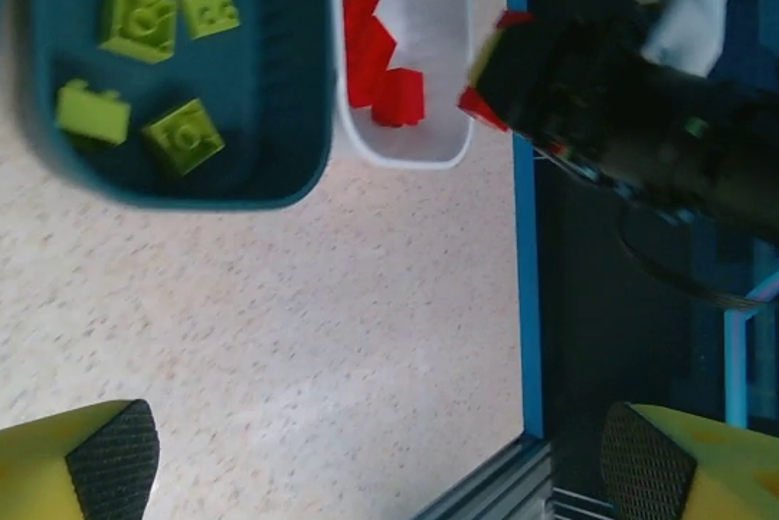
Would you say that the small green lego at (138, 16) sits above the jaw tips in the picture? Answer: yes
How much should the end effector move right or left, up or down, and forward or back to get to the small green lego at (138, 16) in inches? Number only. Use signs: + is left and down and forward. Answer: +5.1, -1.5, +9.6
